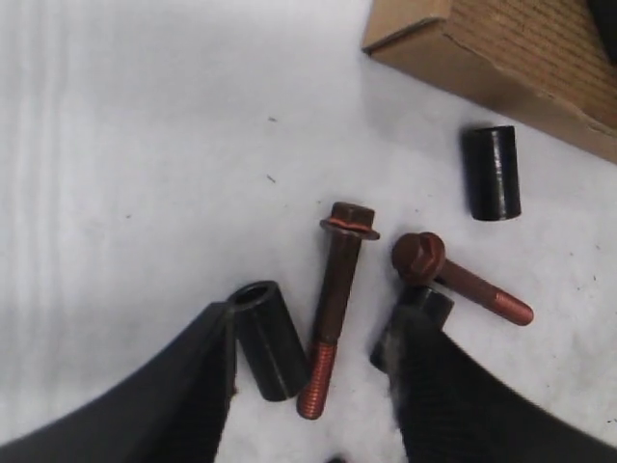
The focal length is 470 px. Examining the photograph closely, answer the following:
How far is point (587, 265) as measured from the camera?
0.725ft

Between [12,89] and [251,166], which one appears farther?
[251,166]

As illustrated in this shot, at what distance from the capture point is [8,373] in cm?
13.2

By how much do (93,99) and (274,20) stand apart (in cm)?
6.0

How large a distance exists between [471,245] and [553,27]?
9.5 cm

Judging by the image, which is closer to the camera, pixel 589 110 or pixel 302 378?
pixel 302 378

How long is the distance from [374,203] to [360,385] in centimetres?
6.9

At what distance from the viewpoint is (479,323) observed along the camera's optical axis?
19.9cm

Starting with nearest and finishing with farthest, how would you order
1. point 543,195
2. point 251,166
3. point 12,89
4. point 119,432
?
point 119,432
point 12,89
point 251,166
point 543,195

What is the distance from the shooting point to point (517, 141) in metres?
0.196

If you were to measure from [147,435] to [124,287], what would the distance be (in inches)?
3.37

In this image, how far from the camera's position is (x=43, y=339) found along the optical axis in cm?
13.5

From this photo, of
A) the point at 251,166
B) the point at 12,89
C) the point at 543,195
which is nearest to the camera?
the point at 12,89

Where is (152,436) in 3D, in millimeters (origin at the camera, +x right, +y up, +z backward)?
(-21, -30, -63)

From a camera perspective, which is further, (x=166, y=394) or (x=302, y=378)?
(x=302, y=378)

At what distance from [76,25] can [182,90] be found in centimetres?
3.1

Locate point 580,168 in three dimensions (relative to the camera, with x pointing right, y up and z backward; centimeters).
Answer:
(12.0, 1.9, -21.3)

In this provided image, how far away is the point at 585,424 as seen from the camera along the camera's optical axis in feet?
0.765

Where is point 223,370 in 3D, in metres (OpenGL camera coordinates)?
(-0.017, -0.031, -0.094)

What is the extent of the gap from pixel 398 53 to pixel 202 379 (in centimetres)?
11.5

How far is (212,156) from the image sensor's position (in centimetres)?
14.8

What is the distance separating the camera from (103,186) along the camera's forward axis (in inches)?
5.38

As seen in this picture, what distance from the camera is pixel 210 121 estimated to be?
0.481 ft
